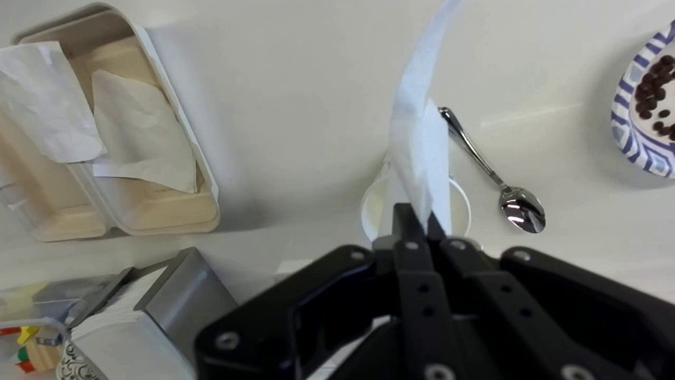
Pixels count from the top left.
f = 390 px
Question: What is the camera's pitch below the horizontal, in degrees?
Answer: 59°

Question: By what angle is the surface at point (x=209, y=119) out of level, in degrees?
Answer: 0°

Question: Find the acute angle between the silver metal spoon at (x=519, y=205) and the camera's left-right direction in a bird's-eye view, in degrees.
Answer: 40°

